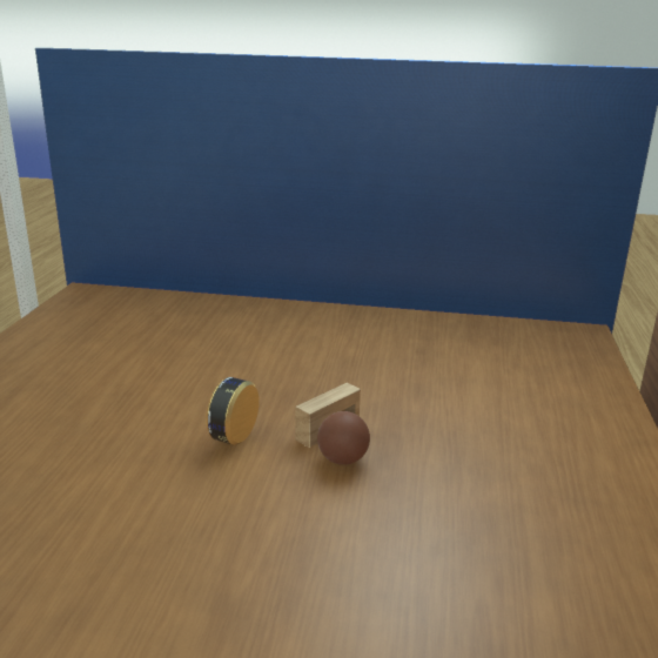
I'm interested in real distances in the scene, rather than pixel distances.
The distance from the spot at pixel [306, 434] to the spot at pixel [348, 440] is 86 mm.
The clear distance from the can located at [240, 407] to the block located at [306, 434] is 58 mm.
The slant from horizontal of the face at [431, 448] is 0 deg.
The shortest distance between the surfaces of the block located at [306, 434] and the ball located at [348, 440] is 17 mm.
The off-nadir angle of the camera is 66 deg.
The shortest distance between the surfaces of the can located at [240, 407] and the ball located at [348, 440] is 100 mm.
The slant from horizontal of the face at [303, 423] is 90 deg.
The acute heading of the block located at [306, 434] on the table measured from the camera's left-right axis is 45 deg.
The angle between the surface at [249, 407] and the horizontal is 90 deg.
